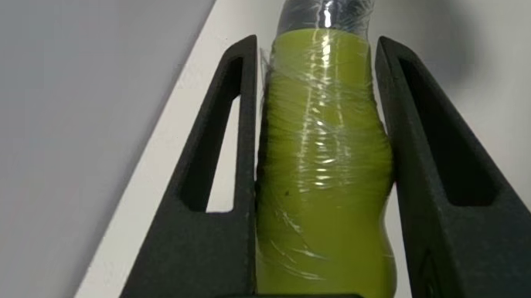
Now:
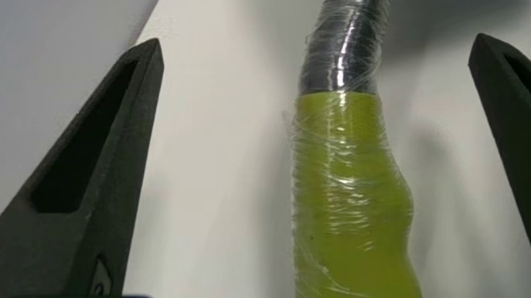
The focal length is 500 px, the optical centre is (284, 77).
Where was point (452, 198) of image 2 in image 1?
hidden
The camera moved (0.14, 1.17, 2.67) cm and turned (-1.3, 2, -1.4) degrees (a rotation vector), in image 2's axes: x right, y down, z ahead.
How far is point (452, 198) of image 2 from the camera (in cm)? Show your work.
In image 1: hidden, so can't triangulate
Depth ≈ 15.4 cm
